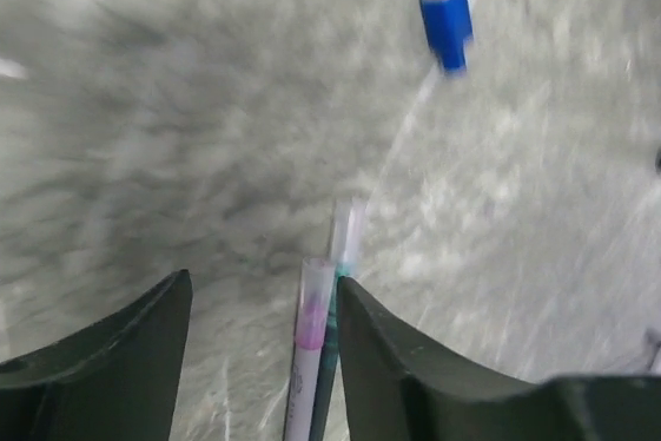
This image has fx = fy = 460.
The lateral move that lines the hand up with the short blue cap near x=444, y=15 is 6cm to the right.
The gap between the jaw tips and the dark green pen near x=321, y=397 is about 9cm.
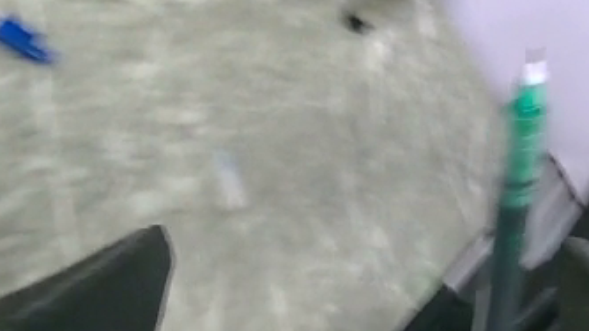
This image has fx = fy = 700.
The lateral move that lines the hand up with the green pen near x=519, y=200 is 4cm to the right.
